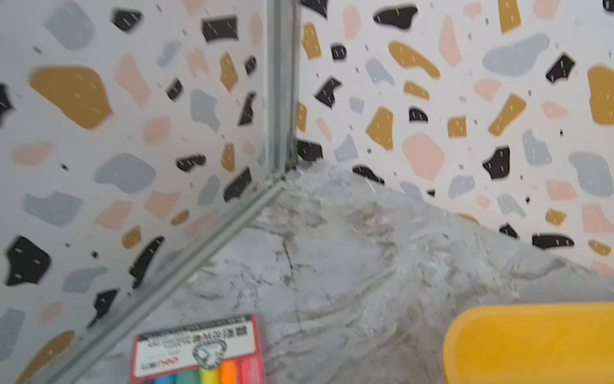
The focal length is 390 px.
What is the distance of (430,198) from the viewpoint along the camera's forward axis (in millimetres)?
499

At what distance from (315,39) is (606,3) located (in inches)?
11.93

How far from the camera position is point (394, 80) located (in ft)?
1.483

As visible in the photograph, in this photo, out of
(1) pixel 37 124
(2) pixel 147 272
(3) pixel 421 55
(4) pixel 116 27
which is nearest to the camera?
(1) pixel 37 124

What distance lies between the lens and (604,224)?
0.396m

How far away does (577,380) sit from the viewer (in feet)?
1.005

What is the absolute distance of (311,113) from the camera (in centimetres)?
53.9

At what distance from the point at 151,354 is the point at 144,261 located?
0.143 meters

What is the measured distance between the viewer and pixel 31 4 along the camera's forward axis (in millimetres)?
280

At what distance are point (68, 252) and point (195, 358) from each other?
0.142 m

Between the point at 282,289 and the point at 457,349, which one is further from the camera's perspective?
the point at 282,289

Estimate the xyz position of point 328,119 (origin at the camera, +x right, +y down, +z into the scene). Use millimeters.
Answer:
(32, -90, 528)

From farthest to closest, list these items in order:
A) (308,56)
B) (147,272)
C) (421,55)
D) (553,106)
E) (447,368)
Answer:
(308,56) → (147,272) → (421,55) → (553,106) → (447,368)

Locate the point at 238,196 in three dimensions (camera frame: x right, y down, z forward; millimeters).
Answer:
(-87, 7, 542)

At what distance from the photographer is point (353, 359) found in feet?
1.077

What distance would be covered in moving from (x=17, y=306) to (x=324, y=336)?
238 mm

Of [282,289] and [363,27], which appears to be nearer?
[282,289]

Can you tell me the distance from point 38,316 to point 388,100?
1.275 feet

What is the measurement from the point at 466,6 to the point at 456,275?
25.9 cm

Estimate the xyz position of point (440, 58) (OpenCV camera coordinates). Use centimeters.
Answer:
(14.7, -13.6, 41.1)

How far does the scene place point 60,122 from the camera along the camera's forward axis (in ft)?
1.055

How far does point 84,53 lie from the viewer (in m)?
0.319

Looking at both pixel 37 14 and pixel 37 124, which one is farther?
pixel 37 124
